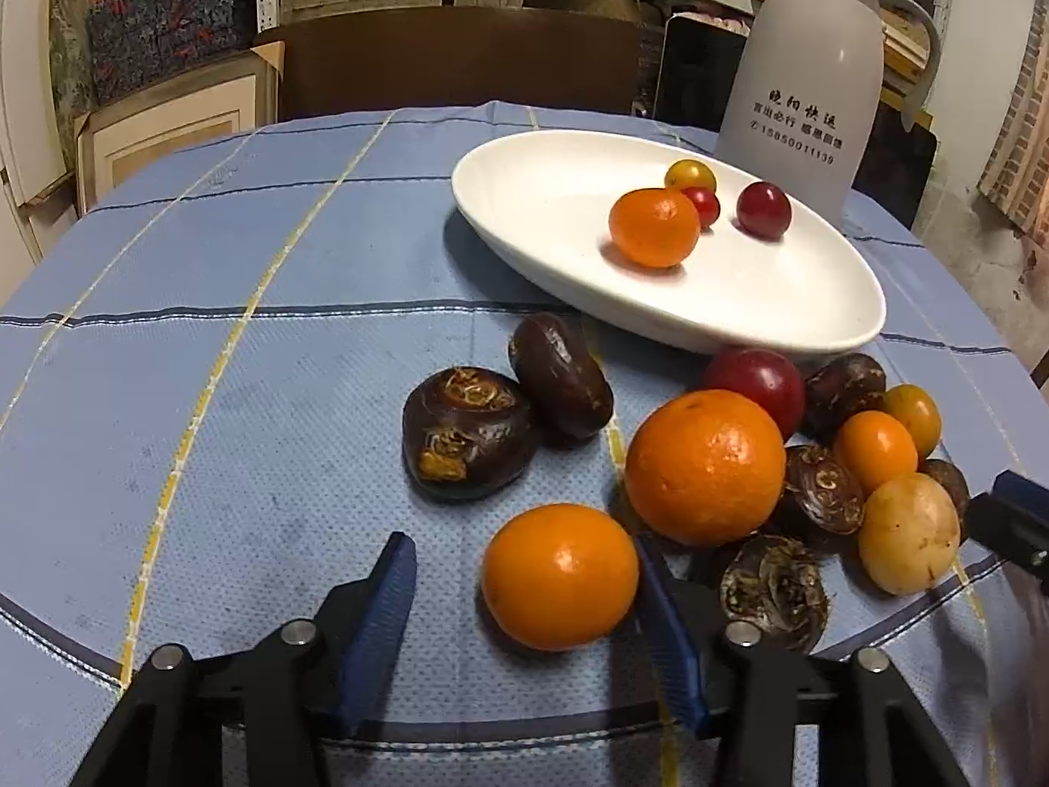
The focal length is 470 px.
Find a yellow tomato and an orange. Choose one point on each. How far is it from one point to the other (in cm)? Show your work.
Yellow tomato: pixel (690, 174), depth ≈ 26.3 cm
Orange: pixel (559, 575), depth ≈ 9.3 cm
Offset across the image ≈ 22.6 cm
Depth offset = 26.3 − 9.3 = 17.0 cm
Distance = √(offset across the image² + depth offset²) = √(22.6² + 17.0²) = 28.3 cm
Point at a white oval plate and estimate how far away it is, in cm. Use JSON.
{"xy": [526, 178], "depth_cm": 27.1}
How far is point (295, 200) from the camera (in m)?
0.27
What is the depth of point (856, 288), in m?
0.22
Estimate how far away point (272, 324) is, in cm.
18.6
